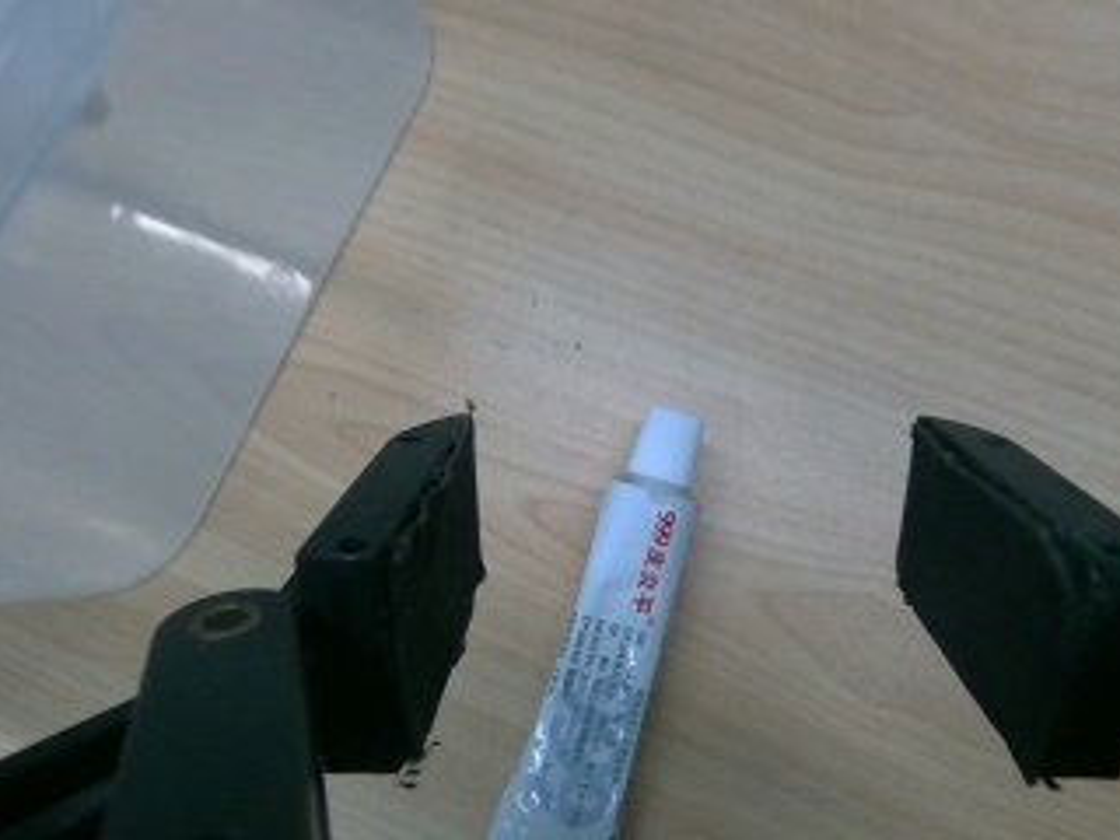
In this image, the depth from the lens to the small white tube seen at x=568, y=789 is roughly 158 millimetres.
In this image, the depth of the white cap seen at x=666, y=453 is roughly 171 millimetres.
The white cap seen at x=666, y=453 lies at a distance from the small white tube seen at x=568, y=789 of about 74 millimetres.
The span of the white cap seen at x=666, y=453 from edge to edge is 13 millimetres.
